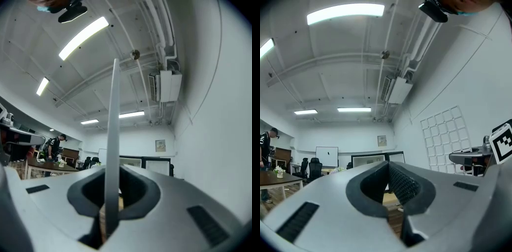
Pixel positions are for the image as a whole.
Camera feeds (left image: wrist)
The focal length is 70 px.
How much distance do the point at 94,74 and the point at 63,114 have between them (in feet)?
11.754

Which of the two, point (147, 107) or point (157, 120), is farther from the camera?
point (157, 120)

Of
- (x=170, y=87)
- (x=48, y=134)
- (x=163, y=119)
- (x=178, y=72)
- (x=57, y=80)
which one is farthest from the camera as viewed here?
(x=48, y=134)

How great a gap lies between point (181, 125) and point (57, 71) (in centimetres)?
487.4

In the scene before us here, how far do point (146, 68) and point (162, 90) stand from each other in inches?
27.58

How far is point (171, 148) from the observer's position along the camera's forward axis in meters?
3.069

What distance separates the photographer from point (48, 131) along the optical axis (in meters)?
4.339

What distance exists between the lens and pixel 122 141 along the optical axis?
4.069 metres

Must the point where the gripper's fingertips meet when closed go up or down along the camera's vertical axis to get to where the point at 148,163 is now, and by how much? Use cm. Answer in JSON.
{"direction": "down", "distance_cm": 33.5}

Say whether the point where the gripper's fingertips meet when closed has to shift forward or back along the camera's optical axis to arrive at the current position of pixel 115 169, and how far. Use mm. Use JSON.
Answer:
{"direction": "back", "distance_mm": 31}

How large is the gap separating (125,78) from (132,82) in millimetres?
249

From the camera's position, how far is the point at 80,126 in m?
4.878

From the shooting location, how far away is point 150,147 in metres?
3.415

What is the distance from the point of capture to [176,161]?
2759 mm

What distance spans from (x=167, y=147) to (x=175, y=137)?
605 millimetres

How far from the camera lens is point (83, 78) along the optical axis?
200.1cm

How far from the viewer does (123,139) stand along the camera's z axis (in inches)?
161.57

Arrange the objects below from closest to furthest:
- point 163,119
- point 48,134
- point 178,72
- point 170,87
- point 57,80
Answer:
point 178,72 < point 170,87 < point 57,80 < point 163,119 < point 48,134

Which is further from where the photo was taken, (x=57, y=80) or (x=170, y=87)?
(x=57, y=80)

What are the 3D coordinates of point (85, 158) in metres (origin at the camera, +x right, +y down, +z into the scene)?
(-2.712, 2.210, 4.351)

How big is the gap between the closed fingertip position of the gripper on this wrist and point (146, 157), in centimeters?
75.4

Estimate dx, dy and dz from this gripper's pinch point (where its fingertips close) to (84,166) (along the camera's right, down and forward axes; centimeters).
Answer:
(-194.7, 195.2, 292.5)

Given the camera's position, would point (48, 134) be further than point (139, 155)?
Yes

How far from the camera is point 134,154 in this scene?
3.544 meters

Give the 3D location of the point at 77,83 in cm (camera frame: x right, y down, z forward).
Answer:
(-181.2, -165.1, 225.6)

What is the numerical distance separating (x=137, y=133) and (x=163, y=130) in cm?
138.1

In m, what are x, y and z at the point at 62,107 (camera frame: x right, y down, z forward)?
(-3.758, -1.154, 3.427)
